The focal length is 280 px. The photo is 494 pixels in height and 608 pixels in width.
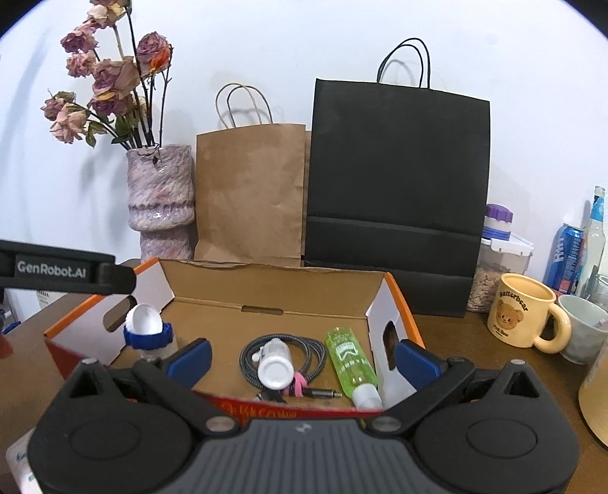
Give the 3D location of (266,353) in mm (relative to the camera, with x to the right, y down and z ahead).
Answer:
(-33, 66, 230)

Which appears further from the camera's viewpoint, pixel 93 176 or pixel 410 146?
pixel 93 176

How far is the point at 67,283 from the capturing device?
0.100m

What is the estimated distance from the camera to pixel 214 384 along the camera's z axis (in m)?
0.257

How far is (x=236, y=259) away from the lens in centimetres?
47.1

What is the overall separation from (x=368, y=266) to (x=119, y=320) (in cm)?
33.7

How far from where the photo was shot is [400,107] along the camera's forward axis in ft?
1.032

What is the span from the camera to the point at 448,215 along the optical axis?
34.5 centimetres

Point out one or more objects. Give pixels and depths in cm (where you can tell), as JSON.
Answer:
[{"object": "yellow bear mug", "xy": [523, 315], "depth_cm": 29.0}, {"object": "box", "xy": [266, 281], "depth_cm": 37.6}, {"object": "white bottle", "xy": [276, 367], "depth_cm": 21.2}, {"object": "green bottle", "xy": [352, 363], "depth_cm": 24.7}, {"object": "white cup", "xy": [583, 329]}, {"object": "coiled grey cable", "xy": [315, 352]}]

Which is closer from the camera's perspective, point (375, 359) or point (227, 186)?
point (375, 359)

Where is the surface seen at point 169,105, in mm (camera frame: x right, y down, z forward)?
(-286, -356, 464)

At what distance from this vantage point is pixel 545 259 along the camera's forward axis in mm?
434

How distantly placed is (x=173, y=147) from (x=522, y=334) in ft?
1.992

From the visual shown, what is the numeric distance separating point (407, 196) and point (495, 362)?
247 millimetres

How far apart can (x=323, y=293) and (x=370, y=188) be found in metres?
0.154

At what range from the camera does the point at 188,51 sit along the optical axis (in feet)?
1.354

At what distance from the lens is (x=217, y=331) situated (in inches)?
13.40

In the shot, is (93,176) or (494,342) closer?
(494,342)
